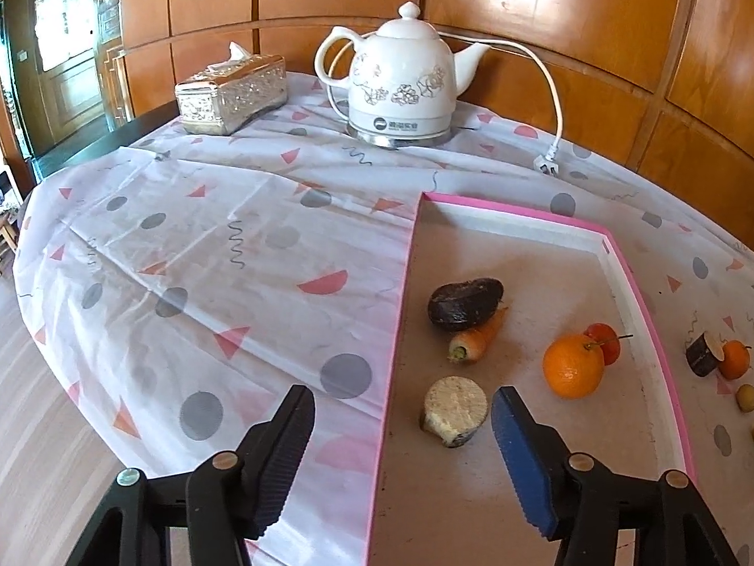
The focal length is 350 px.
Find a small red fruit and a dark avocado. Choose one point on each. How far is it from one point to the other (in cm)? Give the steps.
Small red fruit: pixel (601, 332), depth ~ 21.0 cm
Dark avocado: pixel (456, 306), depth ~ 20.5 cm
Offset across the image ~ 10.6 cm
Depth offset = 21.0 - 20.5 = 0.5 cm
Total distance = sqrt(offset across the image**2 + depth offset**2) = sqrt(10.6**2 + 0.5**2) = 10.6 cm
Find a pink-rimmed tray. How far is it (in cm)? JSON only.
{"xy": [453, 548], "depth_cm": 14.0}
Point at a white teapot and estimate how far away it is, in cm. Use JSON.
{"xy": [405, 80], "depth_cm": 36.3}
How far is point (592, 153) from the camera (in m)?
0.44
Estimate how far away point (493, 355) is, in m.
0.22
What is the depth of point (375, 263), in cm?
27.5
